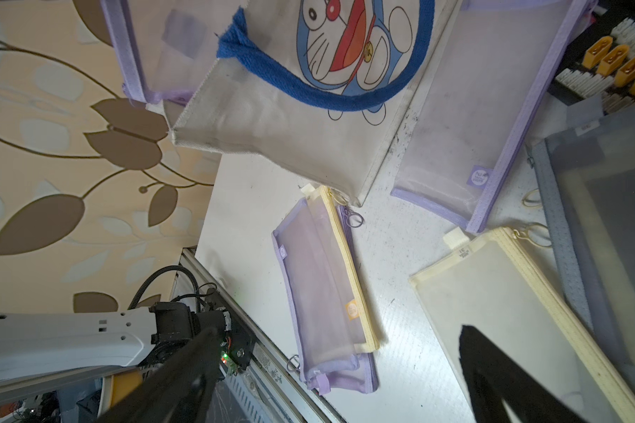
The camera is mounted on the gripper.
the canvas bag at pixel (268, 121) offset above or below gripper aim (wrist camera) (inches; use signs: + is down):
-2.2
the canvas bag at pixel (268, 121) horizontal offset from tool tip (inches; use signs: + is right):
-2.4
